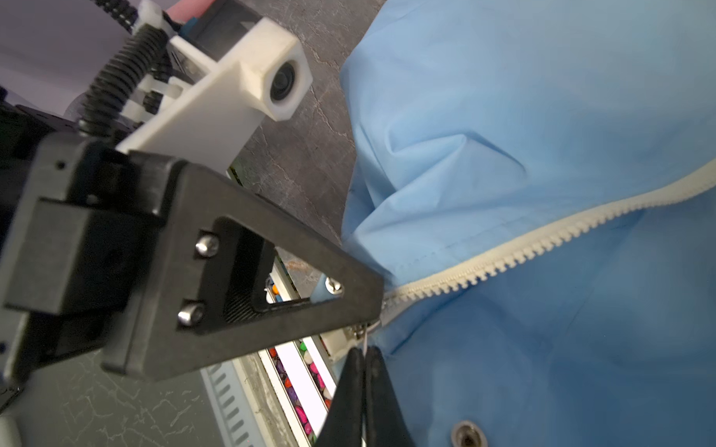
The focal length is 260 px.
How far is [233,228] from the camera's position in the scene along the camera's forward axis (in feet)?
0.327

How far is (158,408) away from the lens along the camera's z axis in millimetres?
294

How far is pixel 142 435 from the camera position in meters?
0.297

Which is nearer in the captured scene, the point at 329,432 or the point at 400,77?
the point at 329,432

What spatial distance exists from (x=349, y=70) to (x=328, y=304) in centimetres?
13.3

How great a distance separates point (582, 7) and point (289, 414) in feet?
1.096

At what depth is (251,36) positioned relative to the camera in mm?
112

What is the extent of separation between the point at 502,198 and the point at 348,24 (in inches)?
10.35

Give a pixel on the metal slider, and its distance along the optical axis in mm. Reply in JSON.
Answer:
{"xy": [354, 331], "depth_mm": 106}

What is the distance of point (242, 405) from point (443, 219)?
0.269 m

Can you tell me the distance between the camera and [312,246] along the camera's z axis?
9.8cm

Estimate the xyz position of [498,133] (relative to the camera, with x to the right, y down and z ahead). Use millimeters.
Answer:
(64, -38, 116)

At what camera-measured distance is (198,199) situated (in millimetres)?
85

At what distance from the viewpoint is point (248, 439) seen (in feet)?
0.832

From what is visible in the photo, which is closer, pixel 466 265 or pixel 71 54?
pixel 466 265

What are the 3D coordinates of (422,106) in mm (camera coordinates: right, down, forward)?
(32, -54, 127)

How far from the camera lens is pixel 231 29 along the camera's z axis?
0.369ft

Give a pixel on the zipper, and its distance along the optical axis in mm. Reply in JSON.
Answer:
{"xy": [531, 246], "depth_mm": 95}

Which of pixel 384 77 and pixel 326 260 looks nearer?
pixel 326 260
